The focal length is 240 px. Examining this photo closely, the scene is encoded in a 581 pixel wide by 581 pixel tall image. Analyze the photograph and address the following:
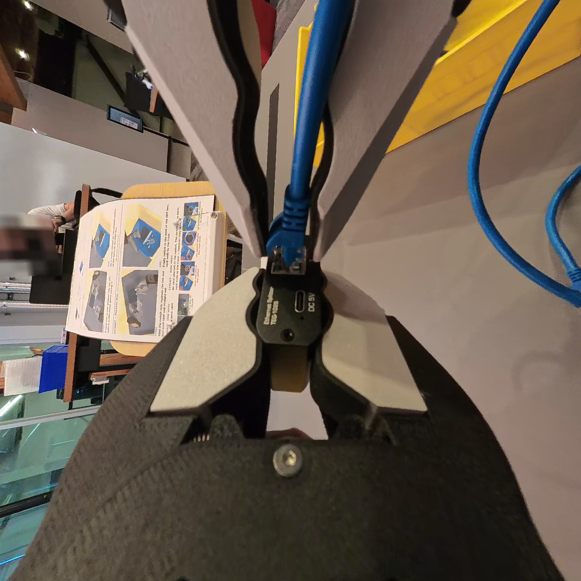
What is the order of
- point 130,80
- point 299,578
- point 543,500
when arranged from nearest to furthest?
point 299,578, point 543,500, point 130,80

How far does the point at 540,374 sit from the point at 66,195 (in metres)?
5.157

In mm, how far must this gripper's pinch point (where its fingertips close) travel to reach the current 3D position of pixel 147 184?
495

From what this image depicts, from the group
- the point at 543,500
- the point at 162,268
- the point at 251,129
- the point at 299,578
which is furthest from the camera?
the point at 162,268

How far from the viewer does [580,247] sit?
20.1 cm

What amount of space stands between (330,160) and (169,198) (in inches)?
20.02

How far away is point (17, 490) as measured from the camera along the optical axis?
3.521m

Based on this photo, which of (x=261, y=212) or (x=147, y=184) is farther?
(x=147, y=184)

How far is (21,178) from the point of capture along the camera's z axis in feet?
11.090

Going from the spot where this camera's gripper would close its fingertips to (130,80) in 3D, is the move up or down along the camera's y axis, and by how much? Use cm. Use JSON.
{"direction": "up", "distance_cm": 192.3}

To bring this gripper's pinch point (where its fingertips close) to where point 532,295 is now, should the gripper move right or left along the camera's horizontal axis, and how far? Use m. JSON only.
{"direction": "right", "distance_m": 0.221}

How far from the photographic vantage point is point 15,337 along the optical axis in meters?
2.863

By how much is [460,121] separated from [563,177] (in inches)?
4.89

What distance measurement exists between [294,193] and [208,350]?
0.184 ft

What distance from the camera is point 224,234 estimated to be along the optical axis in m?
0.463

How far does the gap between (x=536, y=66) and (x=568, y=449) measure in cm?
32.9

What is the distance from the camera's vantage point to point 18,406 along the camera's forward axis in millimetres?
3845

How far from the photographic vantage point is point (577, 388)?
0.198 meters

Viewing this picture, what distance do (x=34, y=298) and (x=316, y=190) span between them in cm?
197.5

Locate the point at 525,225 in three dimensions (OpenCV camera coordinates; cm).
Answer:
(22.1, -6.1, 23.0)

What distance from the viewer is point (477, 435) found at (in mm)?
56

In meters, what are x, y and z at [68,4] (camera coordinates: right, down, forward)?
(-4.408, -5.670, 4.841)

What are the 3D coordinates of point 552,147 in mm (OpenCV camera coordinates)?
(234, -128, 218)

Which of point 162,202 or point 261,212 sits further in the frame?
point 162,202

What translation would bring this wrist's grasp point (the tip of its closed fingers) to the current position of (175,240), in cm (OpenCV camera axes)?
(-22.1, -8.6, 32.8)

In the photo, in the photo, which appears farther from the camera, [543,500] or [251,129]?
[543,500]

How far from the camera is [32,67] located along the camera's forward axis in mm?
4929
